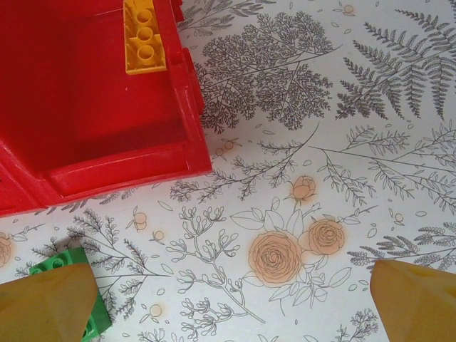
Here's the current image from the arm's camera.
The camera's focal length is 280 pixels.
The gap from the gripper tips to the red tray located at (85,114) is around 20.2 cm.
